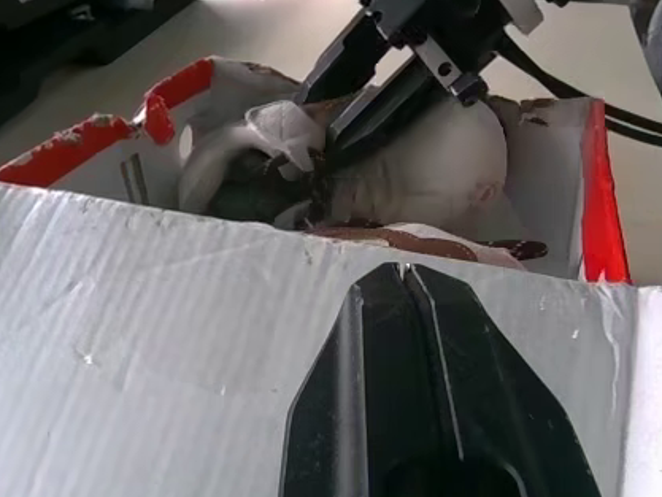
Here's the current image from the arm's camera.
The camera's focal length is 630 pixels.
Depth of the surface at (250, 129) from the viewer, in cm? Looking through the camera, the surface at (250, 129) is about 25.7 centimeters away.
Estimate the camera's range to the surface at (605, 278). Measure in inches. In this image, the depth of the surface at (605, 278) is roughly 6.6 inches.
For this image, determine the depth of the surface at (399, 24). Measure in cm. Looking through the camera, the surface at (399, 24) is about 23.1 centimeters away.
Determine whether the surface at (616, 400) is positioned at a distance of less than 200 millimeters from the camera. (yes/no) yes
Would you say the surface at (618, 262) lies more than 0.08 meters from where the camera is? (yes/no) yes
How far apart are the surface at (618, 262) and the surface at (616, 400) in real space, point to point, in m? Going straight from the surface at (618, 262) to the surface at (616, 400) covers 0.053 meters.
